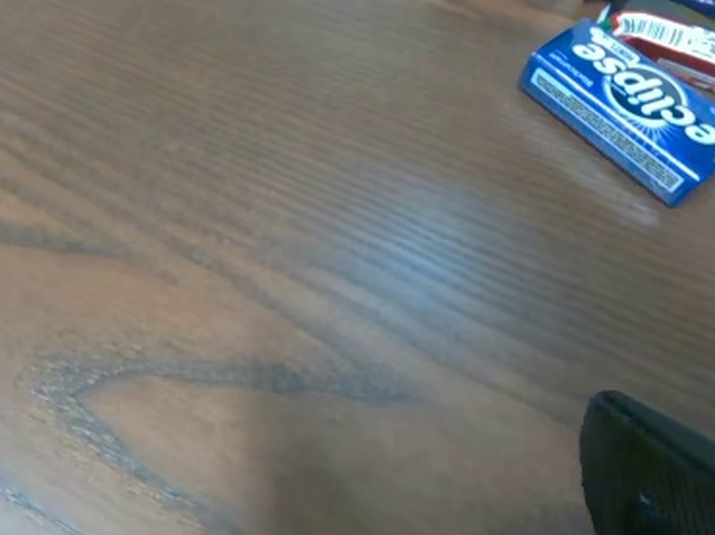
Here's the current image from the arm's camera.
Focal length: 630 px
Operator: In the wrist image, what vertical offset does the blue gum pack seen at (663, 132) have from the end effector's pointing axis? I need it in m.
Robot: up 0.004
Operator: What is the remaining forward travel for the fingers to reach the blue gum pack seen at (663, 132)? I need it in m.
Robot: 0.146
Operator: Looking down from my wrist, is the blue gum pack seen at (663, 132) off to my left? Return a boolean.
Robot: false
